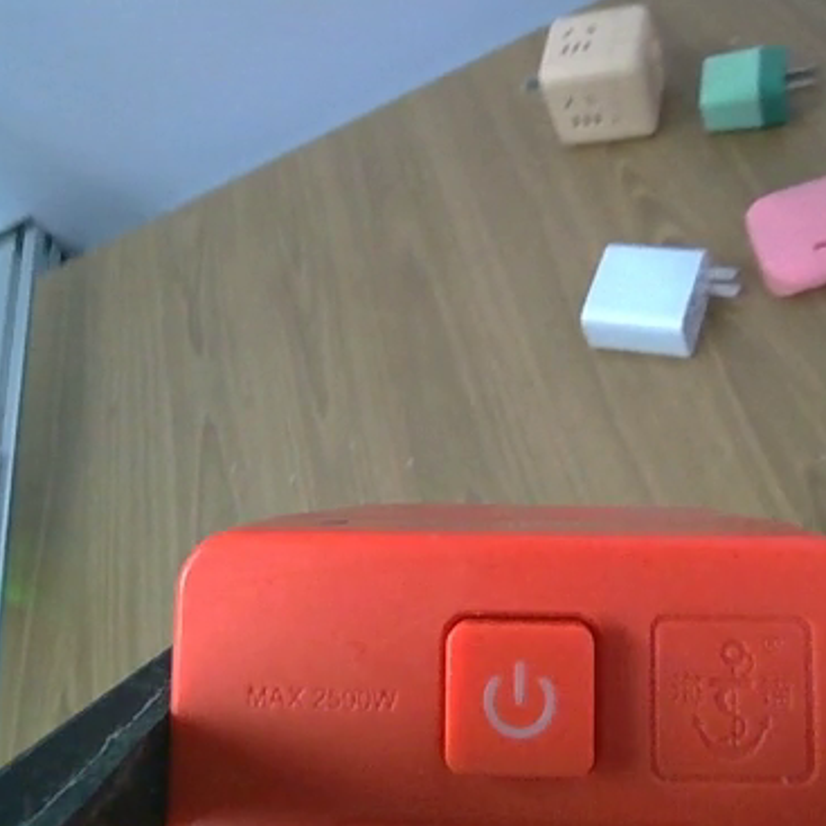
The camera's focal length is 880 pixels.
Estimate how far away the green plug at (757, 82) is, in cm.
49.8
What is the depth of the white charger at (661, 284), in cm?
43.2
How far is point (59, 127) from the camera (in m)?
0.630
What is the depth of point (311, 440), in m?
0.472
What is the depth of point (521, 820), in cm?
7.0
